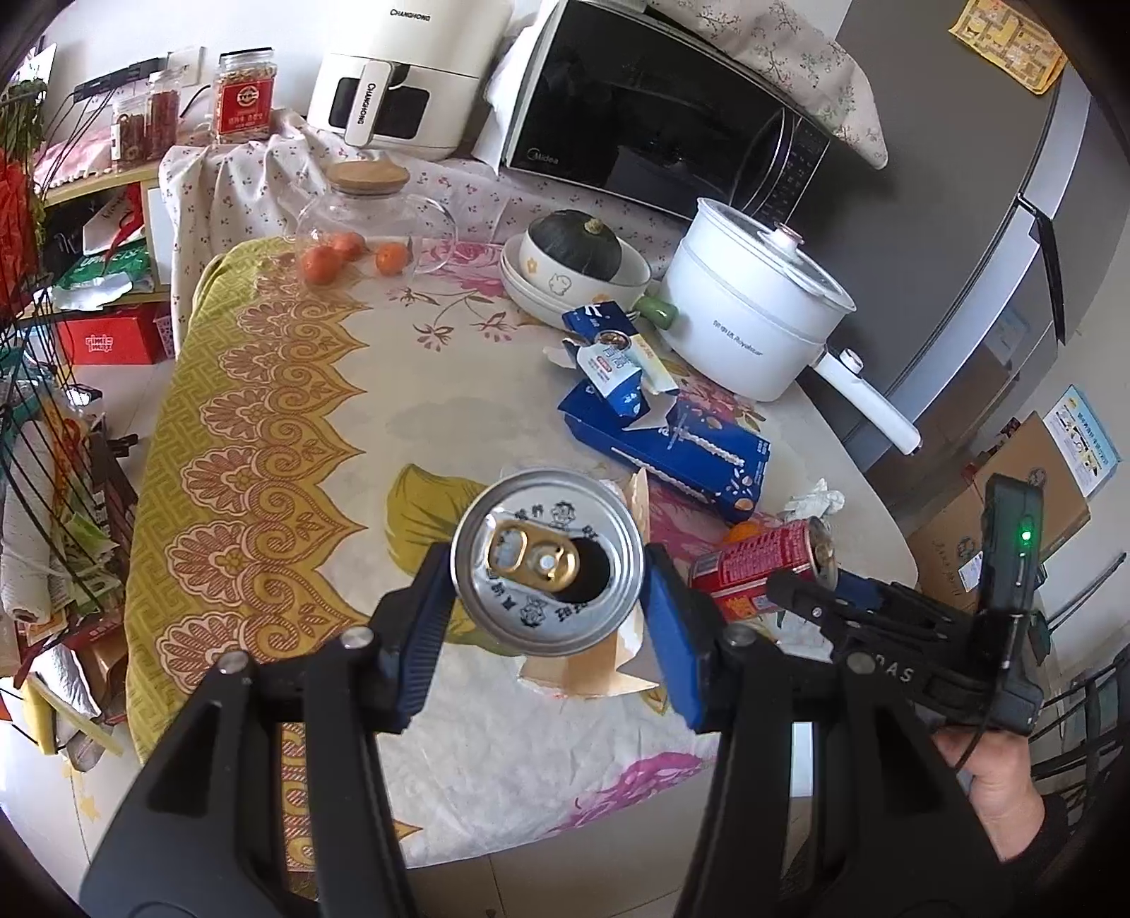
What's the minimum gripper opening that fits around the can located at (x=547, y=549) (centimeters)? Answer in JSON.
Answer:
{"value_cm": 4.7}
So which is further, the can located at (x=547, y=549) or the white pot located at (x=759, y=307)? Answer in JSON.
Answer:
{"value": "white pot"}
